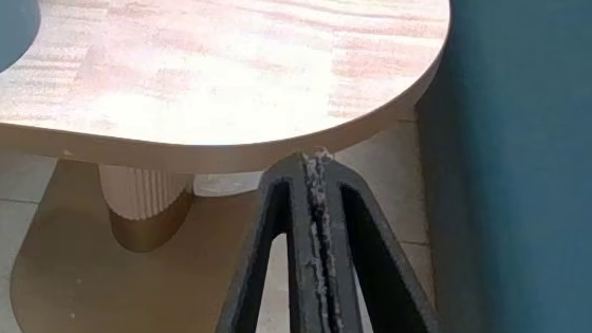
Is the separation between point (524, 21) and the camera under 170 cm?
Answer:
yes
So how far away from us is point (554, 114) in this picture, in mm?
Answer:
It's roughly 842 mm from the lens.
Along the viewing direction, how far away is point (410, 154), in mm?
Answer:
I'd estimate 1360 mm.
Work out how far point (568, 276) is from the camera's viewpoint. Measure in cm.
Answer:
Depth: 67.7 cm.
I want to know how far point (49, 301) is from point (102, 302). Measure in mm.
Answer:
85 mm
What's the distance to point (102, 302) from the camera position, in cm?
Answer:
Point (102, 302) sits about 107.4 cm away.
